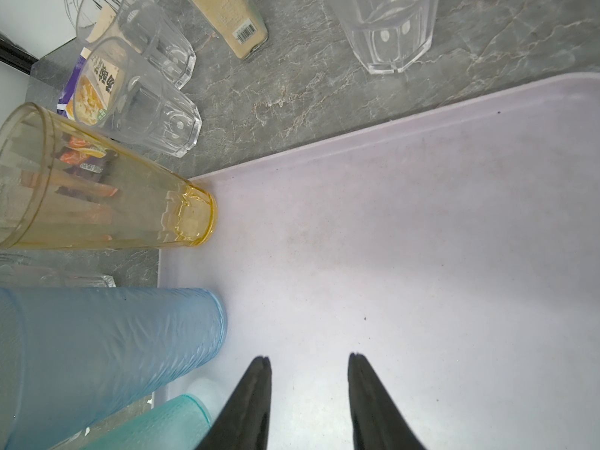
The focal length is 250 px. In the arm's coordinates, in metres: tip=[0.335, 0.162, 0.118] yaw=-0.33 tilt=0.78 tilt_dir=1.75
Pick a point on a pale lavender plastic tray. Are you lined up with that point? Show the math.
Pale lavender plastic tray: at (456, 241)
Spot straight below the gripper: (366, 320)
Gap right in the image ≈ 0.063 m
Gap up in the image ≈ 0.052 m
Image right, in the arm's axes = (cos(yaw), sin(yaw)) = (cos(-0.33), sin(-0.33)) = (0.946, -0.324)
Image up, in the arm's axes = (-sin(yaw), cos(yaw)) = (0.324, 0.946)
Move = gap right × image right + gap up × image up = 0.063 × (0.946, -0.324) + 0.052 × (0.324, 0.946) = (0.076, 0.029) m
Goal = tip + move = (0.335, 0.162) + (0.076, 0.029) = (0.411, 0.191) m
Length of the move = √(0.076² + 0.029²) = 0.081 m
Lined up (within 0.02 m)? 0.081 ≥ 0.02, so no
